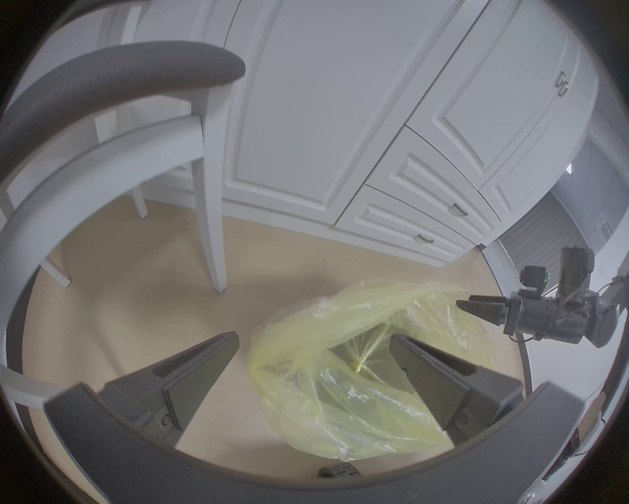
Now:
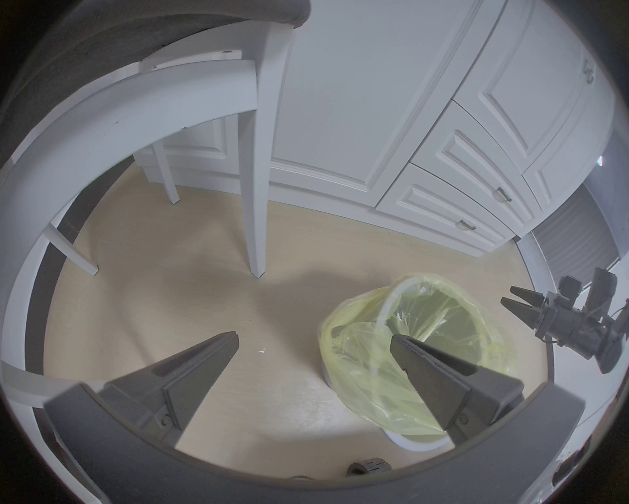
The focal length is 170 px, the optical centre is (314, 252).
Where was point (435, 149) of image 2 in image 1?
[388, 171]
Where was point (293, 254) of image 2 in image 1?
[255, 269]
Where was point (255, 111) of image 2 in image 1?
[202, 158]
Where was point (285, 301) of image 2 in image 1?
[246, 315]
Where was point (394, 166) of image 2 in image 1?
[349, 187]
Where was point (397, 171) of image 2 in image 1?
[353, 192]
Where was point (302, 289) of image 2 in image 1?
[263, 304]
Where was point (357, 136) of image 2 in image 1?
[314, 161]
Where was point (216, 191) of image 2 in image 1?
[183, 207]
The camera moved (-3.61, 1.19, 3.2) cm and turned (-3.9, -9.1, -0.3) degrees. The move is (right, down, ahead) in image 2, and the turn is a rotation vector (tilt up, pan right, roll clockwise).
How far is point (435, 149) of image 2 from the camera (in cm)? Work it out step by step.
Match in image 1: (388, 171)
Lens distortion: too large to triangulate
Depth by eye ~ 31.6 cm
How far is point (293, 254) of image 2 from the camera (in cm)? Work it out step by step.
Match in image 1: (255, 269)
Lens distortion: small
Corrected for the turn = (255, 269) rotated by (3.9, 9.1, 0.3) degrees = (284, 257)
Shift in x = 284 - 293 = -9 px, too small to triangulate
Depth by eye ~ 45.5 cm
